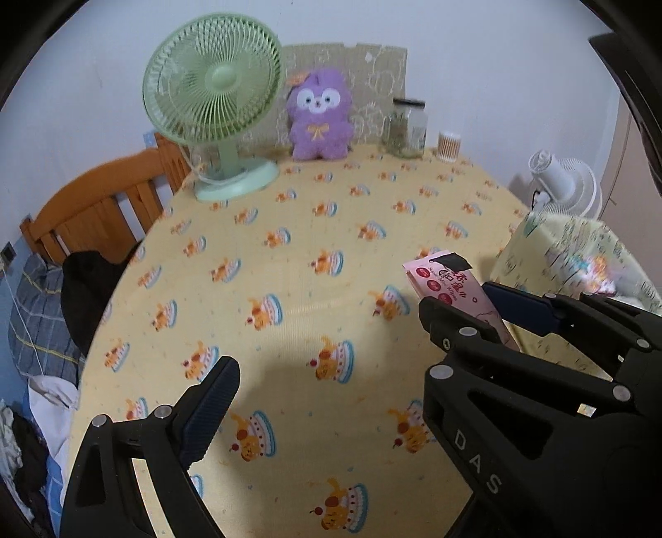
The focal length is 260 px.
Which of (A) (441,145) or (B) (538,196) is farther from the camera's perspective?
(B) (538,196)

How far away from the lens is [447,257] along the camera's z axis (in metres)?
0.146

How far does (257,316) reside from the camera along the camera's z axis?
22.8 cm

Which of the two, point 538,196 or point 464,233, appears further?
point 538,196

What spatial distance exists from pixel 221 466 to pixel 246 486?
0.077ft

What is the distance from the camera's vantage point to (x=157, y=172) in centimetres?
49.8

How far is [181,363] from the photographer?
0.194m

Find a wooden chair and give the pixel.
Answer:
[99,211]

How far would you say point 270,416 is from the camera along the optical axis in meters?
0.167

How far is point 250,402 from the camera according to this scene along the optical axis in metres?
0.173

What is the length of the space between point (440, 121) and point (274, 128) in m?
0.432

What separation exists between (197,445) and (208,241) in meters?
0.302

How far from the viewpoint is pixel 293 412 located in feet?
0.554

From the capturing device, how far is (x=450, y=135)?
46.0cm

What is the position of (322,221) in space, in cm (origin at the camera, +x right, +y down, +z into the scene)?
(-1.6, -8.9, 32.8)

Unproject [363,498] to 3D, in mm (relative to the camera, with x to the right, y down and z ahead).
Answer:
(20, 137, 124)

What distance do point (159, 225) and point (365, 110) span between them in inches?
20.44

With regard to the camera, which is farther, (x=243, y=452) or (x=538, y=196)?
(x=538, y=196)
